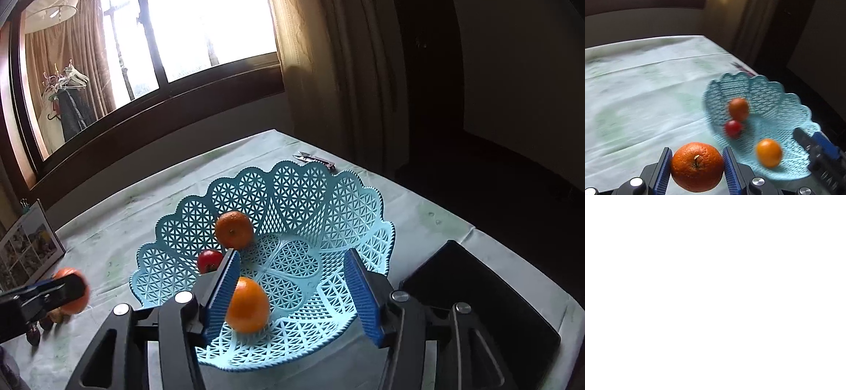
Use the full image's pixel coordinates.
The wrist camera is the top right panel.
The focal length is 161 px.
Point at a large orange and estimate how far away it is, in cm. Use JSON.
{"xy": [697, 167], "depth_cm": 9.6}
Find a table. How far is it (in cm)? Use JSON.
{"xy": [620, 95], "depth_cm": 26.3}
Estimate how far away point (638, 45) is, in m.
0.389
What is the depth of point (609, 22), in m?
0.519
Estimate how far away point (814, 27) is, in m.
1.554
